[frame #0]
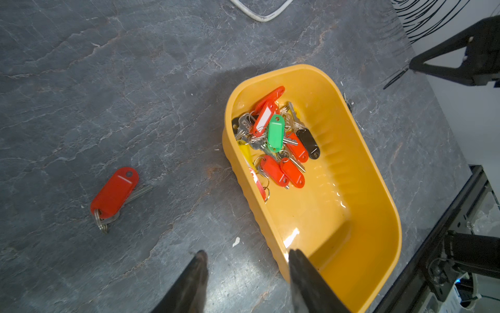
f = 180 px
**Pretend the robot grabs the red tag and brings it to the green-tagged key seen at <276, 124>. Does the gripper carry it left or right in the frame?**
right

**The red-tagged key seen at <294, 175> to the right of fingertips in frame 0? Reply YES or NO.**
YES

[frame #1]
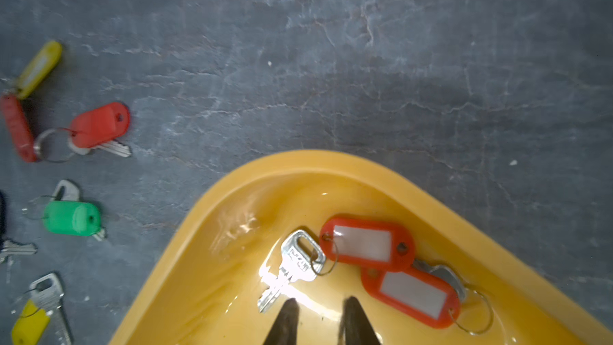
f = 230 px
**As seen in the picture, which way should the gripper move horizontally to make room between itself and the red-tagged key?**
left

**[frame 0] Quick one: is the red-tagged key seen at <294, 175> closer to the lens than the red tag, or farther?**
farther

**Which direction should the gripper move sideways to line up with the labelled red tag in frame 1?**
right

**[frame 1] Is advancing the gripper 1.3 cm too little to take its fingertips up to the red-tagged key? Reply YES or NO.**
YES

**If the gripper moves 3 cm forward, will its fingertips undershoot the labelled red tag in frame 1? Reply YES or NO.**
NO

